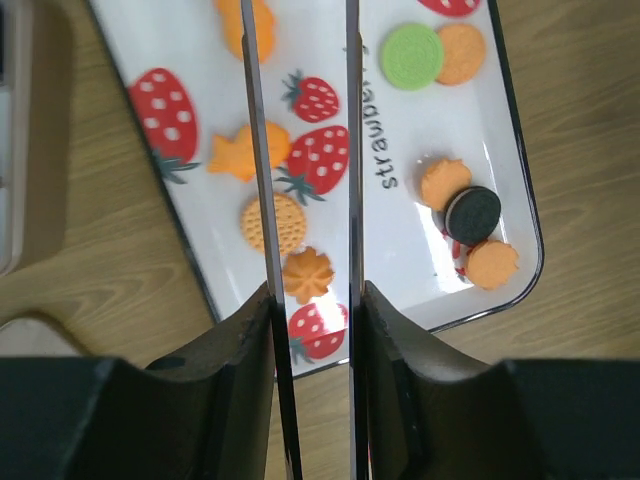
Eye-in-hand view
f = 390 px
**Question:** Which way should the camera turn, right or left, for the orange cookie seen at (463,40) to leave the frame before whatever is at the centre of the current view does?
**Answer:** Left

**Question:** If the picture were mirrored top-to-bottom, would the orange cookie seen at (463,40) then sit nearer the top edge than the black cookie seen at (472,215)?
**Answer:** No

